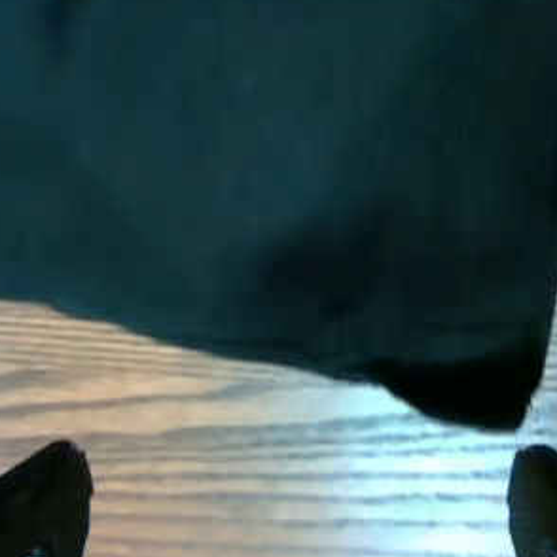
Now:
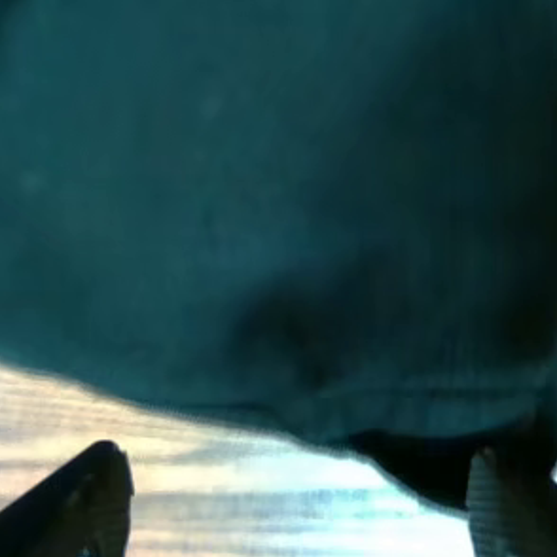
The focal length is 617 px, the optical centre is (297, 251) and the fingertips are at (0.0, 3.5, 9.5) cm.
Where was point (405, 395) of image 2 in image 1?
[412, 326]
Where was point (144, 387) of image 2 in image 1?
[182, 327]
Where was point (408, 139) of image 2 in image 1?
[416, 110]
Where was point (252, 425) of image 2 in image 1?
[278, 357]
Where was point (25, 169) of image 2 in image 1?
[81, 137]
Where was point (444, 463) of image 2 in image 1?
[448, 384]
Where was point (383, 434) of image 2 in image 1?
[394, 361]
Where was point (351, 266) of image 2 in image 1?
[367, 217]
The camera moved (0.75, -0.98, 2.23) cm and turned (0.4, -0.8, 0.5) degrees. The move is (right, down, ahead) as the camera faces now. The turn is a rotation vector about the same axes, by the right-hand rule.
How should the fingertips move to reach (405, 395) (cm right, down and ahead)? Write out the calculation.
In image 1: (412, 326)
Lens distortion: small
Corrected for the turn = (412, 326) rotated by (-0.4, 0.8, -0.5) degrees = (422, 330)
Parallax in y = 330 - 395 = -65 px
Pixels from centre = 330 - 251 = 79 px
Depth = (focal length × move down - pixels from centre × move ahead) / parallax = (617 × (-0.98) - 79 × 2.23) / (-65) = (-604.66 - 176.17) / (-65) = -780.83 / (-65) = 12.0 cm
Right of the camera = (x - centre x) × depth / focal length = (405 - 297) × 12.0 / 617 = 2.1 cm
Down from the camera = (y - centre y) × depth / focal length = (395 - 251) × 12.0 / 617 = 2.8 cm
Offset = (right, down, depth) - fingertips = (2.1, 2.8, 12.0) - (0.0, 3.5, 9.5) = (2.1, -0.7, 2.5) cm
Would the fingertips close on that exact spot? no
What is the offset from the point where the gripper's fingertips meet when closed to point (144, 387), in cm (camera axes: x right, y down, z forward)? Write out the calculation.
In image 1: (182, 327)
Lens distortion: small
Corrected for the turn = (182, 327) rotated by (-0.4, 0.8, -0.5) degrees = (191, 332)
Parallax in y = 332 - 387 = -55 px
Pixels from centre = 332 - 251 = 81 px
Depth = (focal length × move down - pixels from centre × move ahead) / parallax = (617 × (-0.98) - 81 × 2.23) / (-55) = (-604.66 - 180.63) / (-55) = -785.29 / (-55) = 14.3 cm
Right of the camera = (x - centre x) × depth / focal length = (144 - 297) × 14.3 / 617 = -3.5 cm
Down from the camera = (y - centre y) × depth / focal length = (387 - 251) × 14.3 / 617 = 3.2 cm
Offset = (right, down, depth) - fingertips = (-3.5, 3.2, 14.3) - (0.0, 3.5, 9.5) = (-3.5, -0.3, 4.8) cm
Would the fingertips close on that exact spot? no
